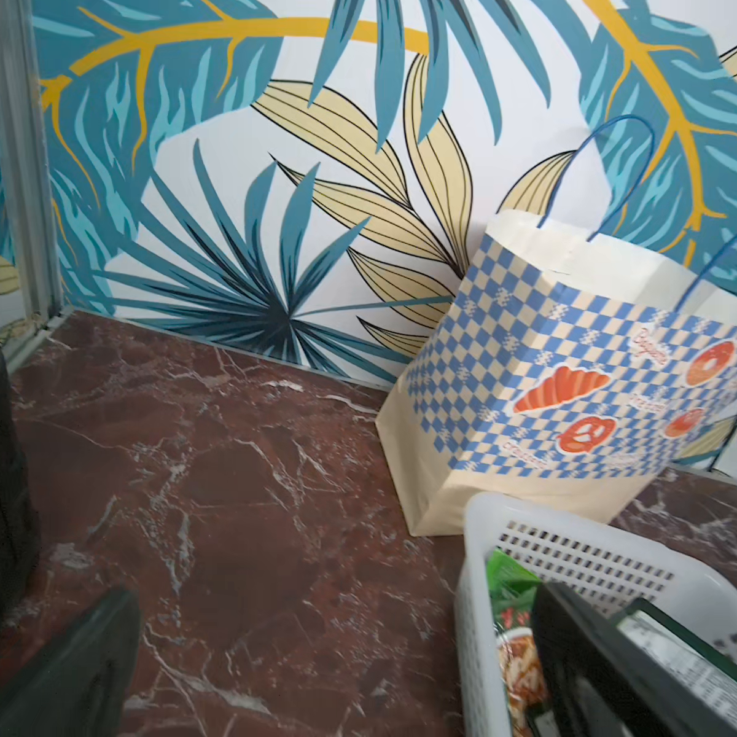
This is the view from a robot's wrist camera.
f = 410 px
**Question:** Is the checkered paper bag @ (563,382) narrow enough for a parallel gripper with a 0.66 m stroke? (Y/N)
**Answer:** Y

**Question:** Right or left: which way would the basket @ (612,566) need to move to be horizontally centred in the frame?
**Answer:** Left

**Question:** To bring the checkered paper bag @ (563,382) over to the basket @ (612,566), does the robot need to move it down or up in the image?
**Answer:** Down

